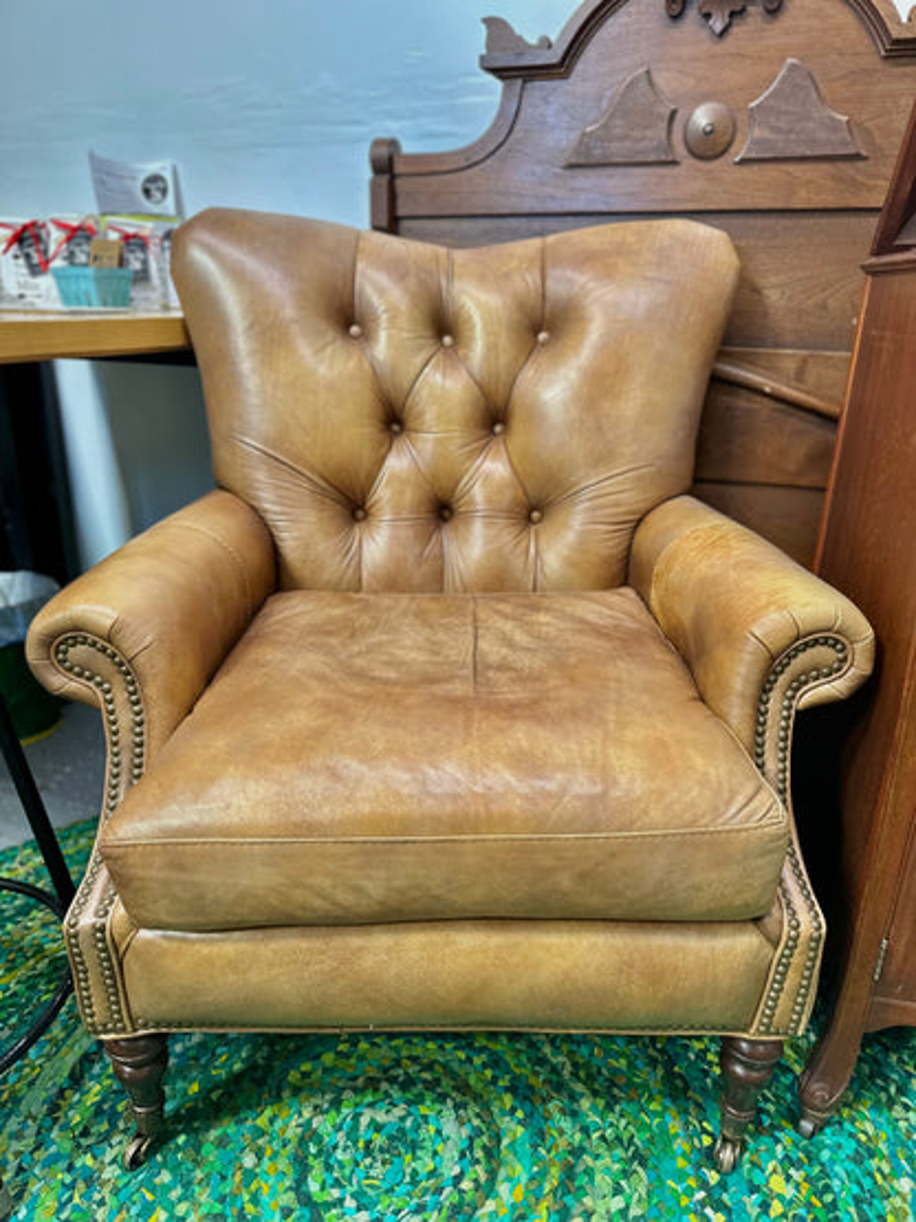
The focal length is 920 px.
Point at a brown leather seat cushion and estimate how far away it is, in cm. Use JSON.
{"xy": [445, 773], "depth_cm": 82.1}
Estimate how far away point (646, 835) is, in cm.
80.6
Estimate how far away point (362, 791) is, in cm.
81.2
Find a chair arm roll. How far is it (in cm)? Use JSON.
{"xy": [747, 624], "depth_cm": 87.9}
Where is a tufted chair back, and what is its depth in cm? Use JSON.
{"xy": [452, 395], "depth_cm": 127.7}
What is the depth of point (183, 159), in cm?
157.1
